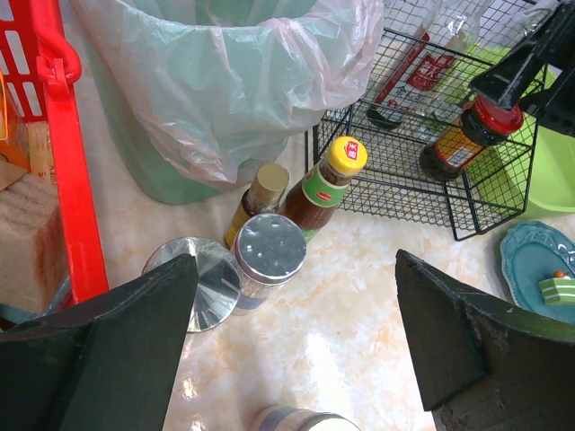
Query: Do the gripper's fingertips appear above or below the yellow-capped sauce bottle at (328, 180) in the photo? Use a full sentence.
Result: In the photo, the gripper's fingertips are below the yellow-capped sauce bottle at (328, 180).
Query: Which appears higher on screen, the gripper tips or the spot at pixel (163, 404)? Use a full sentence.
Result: In the photo, the gripper tips appear higher than the spot at pixel (163, 404).
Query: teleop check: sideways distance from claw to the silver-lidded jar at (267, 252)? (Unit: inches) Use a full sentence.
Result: For the fingers to line up with the silver-lidded jar at (267, 252), the hand should shift 0.8 inches to the left.
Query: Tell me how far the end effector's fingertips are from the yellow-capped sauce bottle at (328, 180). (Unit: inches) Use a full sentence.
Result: The straight-line distance between the gripper tips and the yellow-capped sauce bottle at (328, 180) is 6.7 inches.
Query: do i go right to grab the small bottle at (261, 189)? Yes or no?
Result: no
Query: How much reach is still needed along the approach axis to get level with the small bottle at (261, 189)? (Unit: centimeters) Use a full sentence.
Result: The gripper's remaining advance to be level with the small bottle at (261, 189) is 13.0 centimeters.
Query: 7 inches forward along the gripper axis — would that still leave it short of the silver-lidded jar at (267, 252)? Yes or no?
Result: no
